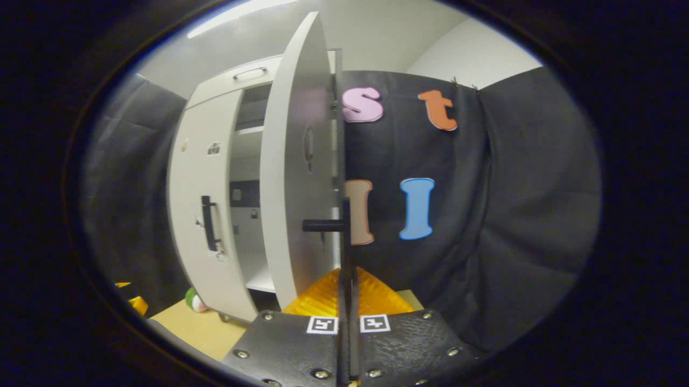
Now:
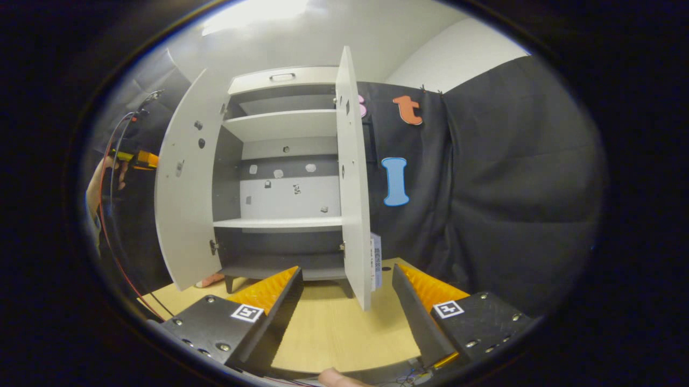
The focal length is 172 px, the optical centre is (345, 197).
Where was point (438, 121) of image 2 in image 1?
[475, 126]
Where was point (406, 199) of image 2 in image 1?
[428, 230]
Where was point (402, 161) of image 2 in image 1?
[429, 182]
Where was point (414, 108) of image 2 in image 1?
[447, 108]
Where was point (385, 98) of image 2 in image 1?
[408, 92]
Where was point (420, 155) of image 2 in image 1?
[453, 170]
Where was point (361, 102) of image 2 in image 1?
[375, 99]
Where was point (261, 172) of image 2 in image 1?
[245, 199]
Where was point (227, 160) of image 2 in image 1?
hidden
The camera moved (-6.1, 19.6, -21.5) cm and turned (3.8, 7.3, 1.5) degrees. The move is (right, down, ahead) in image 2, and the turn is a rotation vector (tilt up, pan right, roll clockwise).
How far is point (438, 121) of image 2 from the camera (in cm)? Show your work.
Same point in image 1: (475, 126)
Lens distortion: too large to triangulate
Depth by eye ≈ 93.4 cm
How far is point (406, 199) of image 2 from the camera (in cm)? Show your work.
Same point in image 1: (428, 230)
Lens distortion: too large to triangulate
Depth by eye ≈ 93.7 cm
